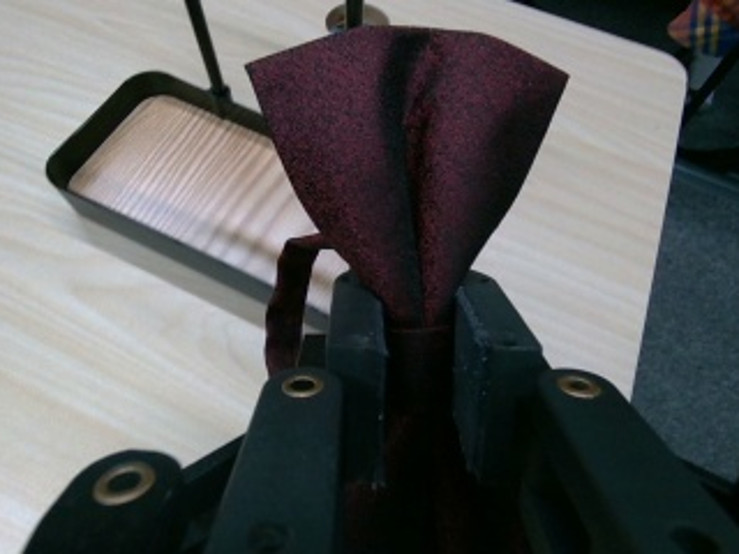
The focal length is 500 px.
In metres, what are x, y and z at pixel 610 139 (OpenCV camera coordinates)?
(0.170, -0.097, 0.352)

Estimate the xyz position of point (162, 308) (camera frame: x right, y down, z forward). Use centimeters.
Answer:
(-11.3, 1.7, 27.4)

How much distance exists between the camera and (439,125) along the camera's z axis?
3.44 inches

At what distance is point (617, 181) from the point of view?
336 mm

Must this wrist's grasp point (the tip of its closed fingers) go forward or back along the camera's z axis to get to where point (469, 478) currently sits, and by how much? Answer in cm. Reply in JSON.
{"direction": "back", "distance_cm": 2.2}

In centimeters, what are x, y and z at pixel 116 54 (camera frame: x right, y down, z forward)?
(-18.0, -15.9, 35.4)

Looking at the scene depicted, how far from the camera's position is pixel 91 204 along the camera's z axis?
26.8 centimetres

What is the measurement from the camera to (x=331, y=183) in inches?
3.48

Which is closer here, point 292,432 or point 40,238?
point 292,432

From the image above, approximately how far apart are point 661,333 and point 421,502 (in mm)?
1081

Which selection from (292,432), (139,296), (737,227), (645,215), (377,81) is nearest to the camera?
(292,432)

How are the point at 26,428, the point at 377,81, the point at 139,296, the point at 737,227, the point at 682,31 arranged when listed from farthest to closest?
the point at 737,227 > the point at 682,31 > the point at 139,296 > the point at 26,428 > the point at 377,81

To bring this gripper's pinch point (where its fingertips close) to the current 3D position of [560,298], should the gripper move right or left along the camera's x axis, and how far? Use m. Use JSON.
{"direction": "right", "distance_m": 0.103}

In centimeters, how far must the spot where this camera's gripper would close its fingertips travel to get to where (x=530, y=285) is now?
20.4

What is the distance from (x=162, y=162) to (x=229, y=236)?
67 millimetres

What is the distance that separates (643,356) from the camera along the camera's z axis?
98.2 cm

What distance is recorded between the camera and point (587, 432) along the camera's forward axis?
6.2cm

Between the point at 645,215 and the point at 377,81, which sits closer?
the point at 377,81

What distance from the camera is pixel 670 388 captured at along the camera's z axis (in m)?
0.96

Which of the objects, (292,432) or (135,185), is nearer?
(292,432)

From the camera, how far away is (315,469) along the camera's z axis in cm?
5.6

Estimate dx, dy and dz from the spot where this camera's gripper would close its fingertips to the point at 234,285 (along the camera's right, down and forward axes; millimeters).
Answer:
(-82, -2, 161)

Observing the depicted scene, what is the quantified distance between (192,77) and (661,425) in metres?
0.97

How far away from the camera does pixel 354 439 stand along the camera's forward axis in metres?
0.08

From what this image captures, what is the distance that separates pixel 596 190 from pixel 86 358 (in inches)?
12.68

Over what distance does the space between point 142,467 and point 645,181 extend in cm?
36.1

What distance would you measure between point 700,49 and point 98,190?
0.94 metres
